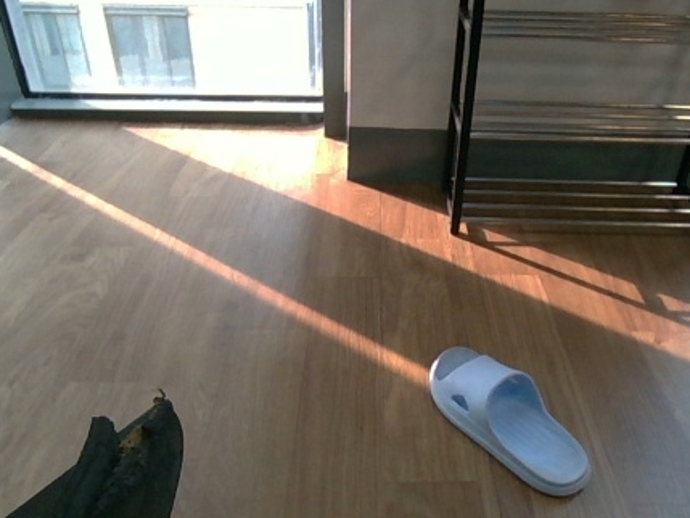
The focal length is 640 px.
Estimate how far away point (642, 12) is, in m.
1.10
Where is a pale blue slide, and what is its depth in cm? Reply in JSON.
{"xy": [488, 399], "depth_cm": 72.3}
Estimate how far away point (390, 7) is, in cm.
113.9
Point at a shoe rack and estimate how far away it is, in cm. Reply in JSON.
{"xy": [484, 200], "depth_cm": 125.5}
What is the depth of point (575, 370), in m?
0.85
